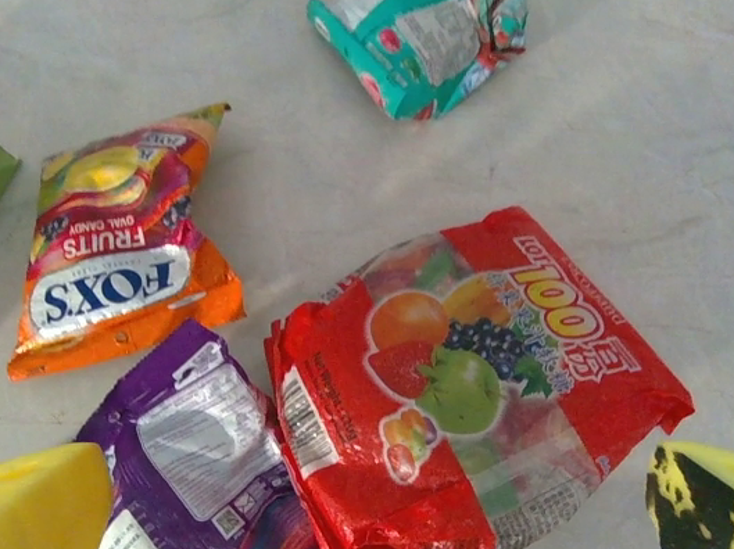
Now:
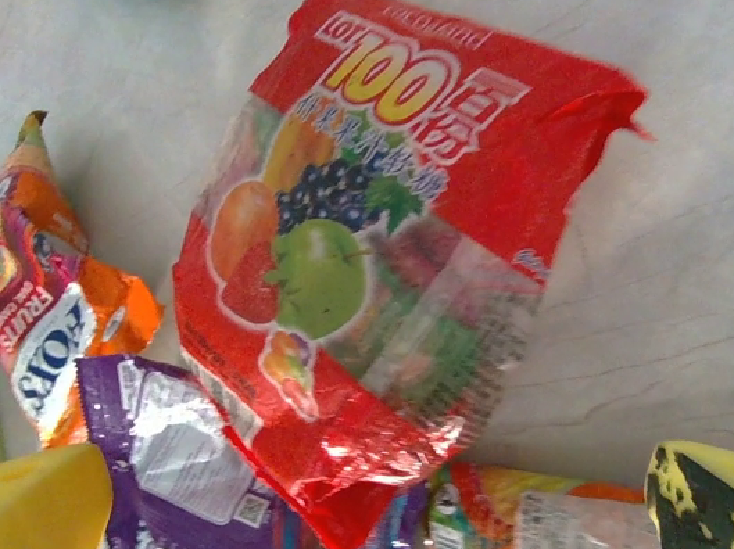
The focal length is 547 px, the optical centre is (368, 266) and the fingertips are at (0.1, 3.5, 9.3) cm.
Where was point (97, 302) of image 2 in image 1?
[196, 277]
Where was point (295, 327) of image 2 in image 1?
[431, 414]
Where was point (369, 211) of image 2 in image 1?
[516, 373]
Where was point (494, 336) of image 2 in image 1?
[565, 497]
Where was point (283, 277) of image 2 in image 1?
[435, 376]
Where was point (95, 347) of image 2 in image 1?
[158, 306]
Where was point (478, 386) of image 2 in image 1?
[541, 522]
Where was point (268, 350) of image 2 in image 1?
[397, 417]
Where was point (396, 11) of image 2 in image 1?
[570, 265]
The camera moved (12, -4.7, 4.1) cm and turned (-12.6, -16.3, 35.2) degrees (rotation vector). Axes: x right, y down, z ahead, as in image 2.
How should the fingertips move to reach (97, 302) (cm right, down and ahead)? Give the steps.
Same point in image 1: (196, 277)
Lens distortion: small
With the camera's turn undone = (196, 277) rotated by (12.6, 16.3, -35.2) degrees = (349, 213)
Parallax in x = 349 - 97 = 252 px
Pixels from centre = 349 - 368 = -19 px
Depth = (focal length * move right - pixels from centre * move ahead) / parallax = (547 * 12 - (-19) * 4.1) / 252 = (6564 - (-77.9)) / 252 = 6641.9 / 252 = 26.4 cm
Right of the camera = (x - centre x) * depth / focal length = (97 - 368) * 26.4 / 547 = -13.1 cm
Down from the camera = (y - centre y) * depth / focal length = (302 - 266) * 26.4 / 547 = 1.7 cm
Offset = (right, down, depth) - fingertips = (-13.1, 1.7, 26.4) - (0.1, 3.5, 9.3) = (-13.2, -1.8, 17.1) cm
Between the fingers? no
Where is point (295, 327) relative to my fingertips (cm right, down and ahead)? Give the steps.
Same point in image 1: (431, 414)
Lens distortion: small
With the camera's turn undone = (431, 414) rotated by (12.6, 16.3, -35.2) degrees = (630, 189)
Parallax in x = 630 - 295 = 335 px
Pixels from centre = 630 - 368 = 262 px
Depth = (focal length * move right - pixels from centre * move ahead) / parallax = (547 * 12 - 262 * 4.1) / 335 = (6564 - 1074.2) / 335 = 5489.8 / 335 = 16.4 cm
Right of the camera = (x - centre x) * depth / focal length = (295 - 368) * 16.4 / 547 = -2.2 cm
Down from the camera = (y - centre y) * depth / focal length = (327 - 266) * 16.4 / 547 = 1.8 cm
Offset = (right, down, depth) - fingertips = (-2.2, 1.8, 16.4) - (0.1, 3.5, 9.3) = (-2.3, -1.7, 7.1) cm
Between the fingers? no
